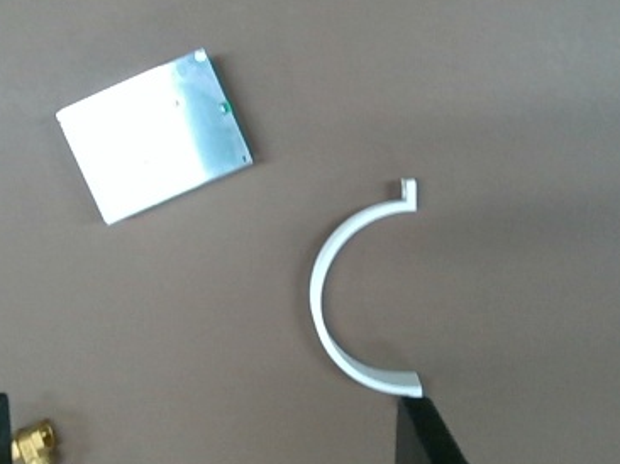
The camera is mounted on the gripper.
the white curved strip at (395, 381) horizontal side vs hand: right
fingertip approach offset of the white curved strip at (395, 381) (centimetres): 39.0
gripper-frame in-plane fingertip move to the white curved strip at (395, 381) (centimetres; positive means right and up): 14.0, -14.2
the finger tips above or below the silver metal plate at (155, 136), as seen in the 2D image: below
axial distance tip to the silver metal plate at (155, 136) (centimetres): 36.9
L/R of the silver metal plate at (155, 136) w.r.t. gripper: left
